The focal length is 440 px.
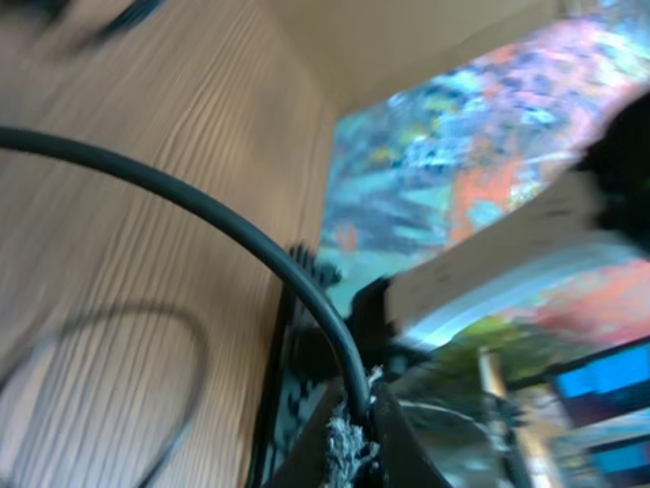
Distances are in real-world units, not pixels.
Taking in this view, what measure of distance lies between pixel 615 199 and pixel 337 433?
0.25 meters

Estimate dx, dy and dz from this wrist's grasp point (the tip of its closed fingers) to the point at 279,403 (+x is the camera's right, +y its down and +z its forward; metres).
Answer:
(-0.051, 0.121, 0.340)

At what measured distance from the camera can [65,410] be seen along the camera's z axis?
0.29 metres

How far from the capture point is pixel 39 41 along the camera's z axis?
363mm

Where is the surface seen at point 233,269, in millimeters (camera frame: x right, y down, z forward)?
(-95, 26, 475)

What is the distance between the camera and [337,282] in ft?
1.93

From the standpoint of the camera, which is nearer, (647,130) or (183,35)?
(647,130)

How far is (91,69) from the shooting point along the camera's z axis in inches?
15.61

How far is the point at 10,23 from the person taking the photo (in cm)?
34.7

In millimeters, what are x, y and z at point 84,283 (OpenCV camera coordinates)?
(-172, 29, 331)

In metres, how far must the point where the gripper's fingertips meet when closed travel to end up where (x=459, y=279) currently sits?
0.25

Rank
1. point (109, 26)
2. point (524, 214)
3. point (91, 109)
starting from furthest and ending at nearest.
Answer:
point (109, 26)
point (91, 109)
point (524, 214)

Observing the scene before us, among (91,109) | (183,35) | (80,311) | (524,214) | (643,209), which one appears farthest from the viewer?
(183,35)

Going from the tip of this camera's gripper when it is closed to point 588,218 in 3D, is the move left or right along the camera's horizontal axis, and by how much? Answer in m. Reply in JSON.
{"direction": "right", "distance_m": 0.155}

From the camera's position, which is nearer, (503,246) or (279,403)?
(503,246)

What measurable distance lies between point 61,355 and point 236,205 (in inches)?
9.82

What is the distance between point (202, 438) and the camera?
0.37m

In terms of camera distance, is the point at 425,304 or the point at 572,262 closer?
the point at 572,262

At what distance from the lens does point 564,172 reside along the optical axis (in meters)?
0.28

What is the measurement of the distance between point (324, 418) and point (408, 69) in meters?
0.86

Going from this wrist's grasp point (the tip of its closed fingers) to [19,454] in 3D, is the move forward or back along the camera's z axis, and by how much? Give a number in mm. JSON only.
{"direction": "forward", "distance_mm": 172}

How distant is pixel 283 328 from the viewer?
1.621 feet

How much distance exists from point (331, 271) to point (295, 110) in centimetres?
29.4

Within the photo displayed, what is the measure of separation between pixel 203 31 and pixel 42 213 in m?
0.35

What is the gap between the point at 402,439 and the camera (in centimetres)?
6.6

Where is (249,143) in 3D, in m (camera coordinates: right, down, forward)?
(-0.095, -0.129, 0.576)

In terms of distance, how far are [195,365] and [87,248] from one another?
0.13m
